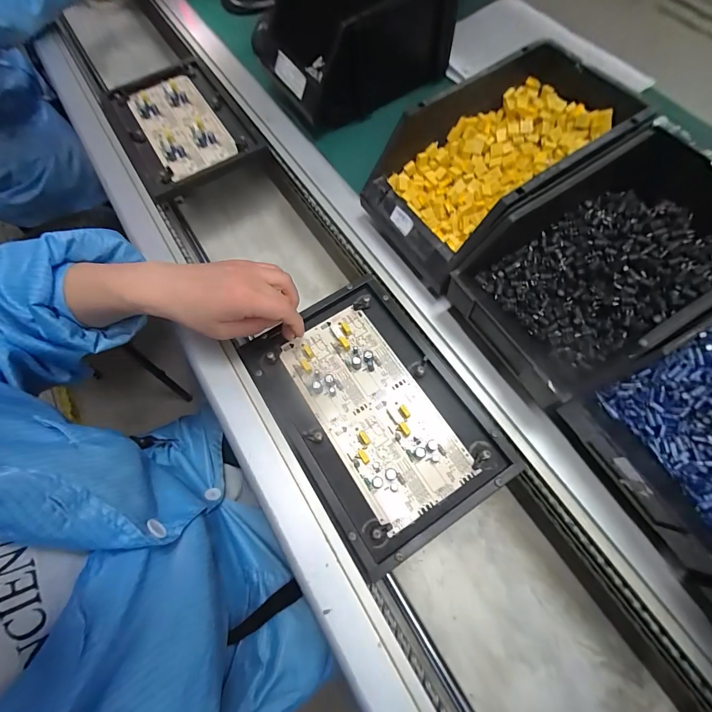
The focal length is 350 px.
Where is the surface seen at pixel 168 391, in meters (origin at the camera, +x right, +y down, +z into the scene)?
(-0.637, 0.121, 1.199)

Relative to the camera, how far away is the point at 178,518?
33.0 cm

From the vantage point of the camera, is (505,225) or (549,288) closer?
(505,225)

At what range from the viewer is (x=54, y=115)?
84.9 centimetres

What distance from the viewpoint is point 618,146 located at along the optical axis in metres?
0.311

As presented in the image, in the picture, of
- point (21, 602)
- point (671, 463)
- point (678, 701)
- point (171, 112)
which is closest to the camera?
point (21, 602)

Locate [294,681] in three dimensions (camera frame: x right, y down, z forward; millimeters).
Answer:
(-70, 369, 401)

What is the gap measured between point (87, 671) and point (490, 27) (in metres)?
0.919

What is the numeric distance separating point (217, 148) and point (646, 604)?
695 millimetres

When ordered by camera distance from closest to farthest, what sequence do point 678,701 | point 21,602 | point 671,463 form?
point 21,602, point 671,463, point 678,701

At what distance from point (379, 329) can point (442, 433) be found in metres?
0.131

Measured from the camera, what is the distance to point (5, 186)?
0.862 m

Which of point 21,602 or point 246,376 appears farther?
point 246,376

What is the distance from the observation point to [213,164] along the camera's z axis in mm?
494

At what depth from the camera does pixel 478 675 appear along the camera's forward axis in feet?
1.164

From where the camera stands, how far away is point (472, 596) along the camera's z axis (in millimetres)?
380

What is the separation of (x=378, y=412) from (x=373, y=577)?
141 mm

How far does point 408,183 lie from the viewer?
1.296 feet

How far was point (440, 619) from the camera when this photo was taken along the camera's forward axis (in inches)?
14.56

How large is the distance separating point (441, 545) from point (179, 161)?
1.993 ft

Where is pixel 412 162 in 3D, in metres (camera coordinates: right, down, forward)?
(0.064, -0.217, 0.397)

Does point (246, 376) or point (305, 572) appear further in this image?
point (246, 376)

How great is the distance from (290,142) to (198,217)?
0.732 ft
